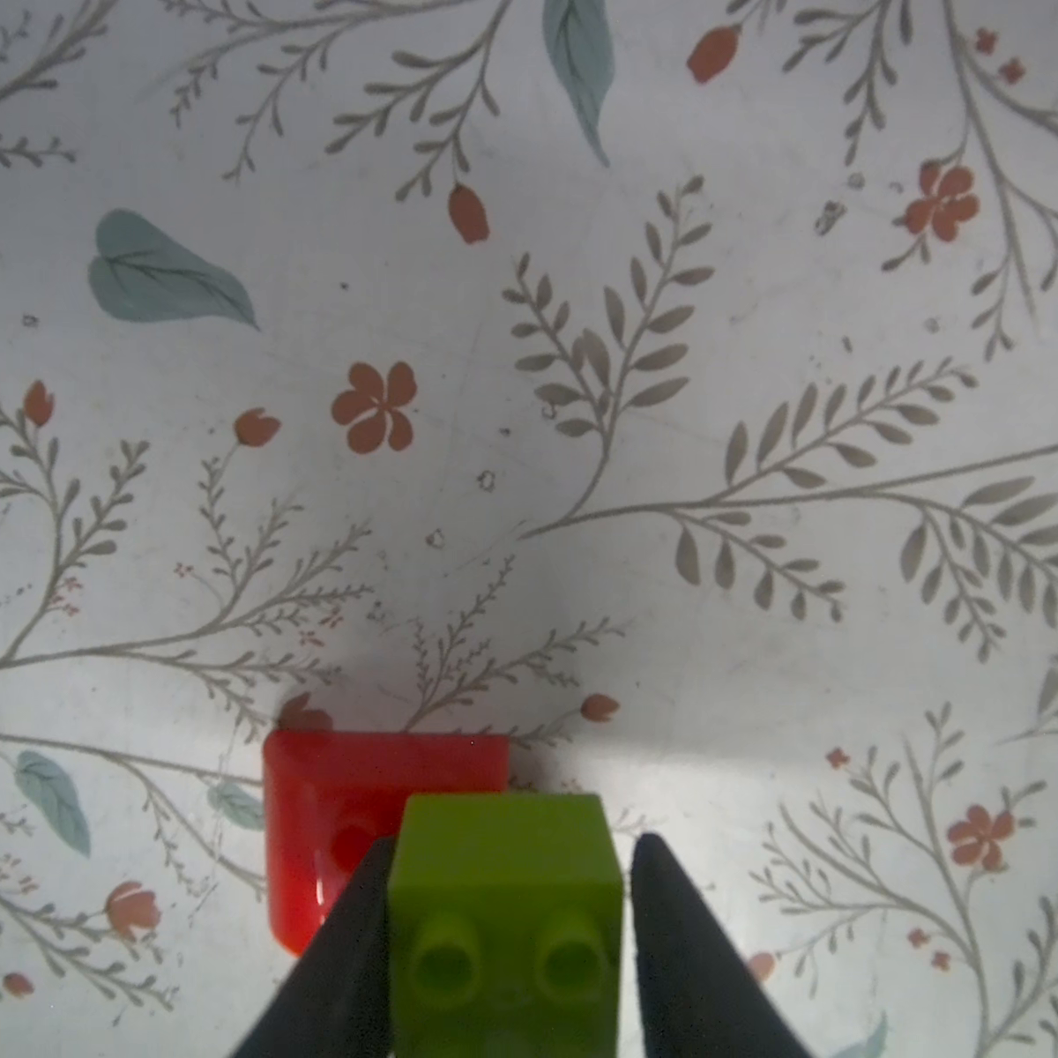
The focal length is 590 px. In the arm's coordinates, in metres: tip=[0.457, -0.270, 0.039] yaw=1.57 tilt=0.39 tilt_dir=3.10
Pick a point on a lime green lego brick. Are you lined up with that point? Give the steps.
Lime green lego brick: at (505, 915)
Spot straight below the gripper: (512, 863)
Error right in the picture ≈ -0.001 m
Error up in the picture ≈ 0.007 m (as if seen from straight overhead; perspective puts the point's pixel below the landing spot)
Picture right, in the arm's axes = (cos(yaw), sin(yaw)) = (cos(1.57), sin(1.57)) = (0.001, 1.000)
Picture up, in the arm's axes = (-sin(yaw), cos(yaw)) = (-1.000, 0.001)
Move = error right · picture right + error up · picture up = -0.001 · (0.001, 1.000) + 0.007 · (-1.000, 0.001) = (-0.007, -0.001) m
Target = tip + move = (0.457, -0.270) + (-0.007, -0.001) = (0.450, -0.271) m
Distance to move = √((-0.007)² + (-0.001)²) = 0.007 m
Lined up (within 0.02 m)? 0.007 < 0.02, so yes
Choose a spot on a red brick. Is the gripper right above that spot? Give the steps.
Red brick: at (336, 807)
Spot straight below the gripper: (512, 863)
Error right in the picture ≈ -0.031 m
Error up in the picture ≈ 0.004 m
Picture right, in the arm's axes = (cos(yaw), sin(yaw)) = (cos(1.57), sin(1.57)) = (0.001, 1.000)
Picture up, in the arm's axes = (-sin(yaw), cos(yaw)) = (-1.000, 0.001)
Move = error right · picture right + error up · picture up = -0.031 · (0.001, 1.000) + 0.004 · (-1.000, 0.001) = (-0.004, -0.031) m
Target = tip + move = (0.457, -0.270) + (-0.004, -0.031) = (0.453, -0.301) m
Distance to move = √((-0.004)² + (-0.031)²) = 0.031 m
Lined up (within 0.02 m)? 0.031 ≥ 0.02, so no
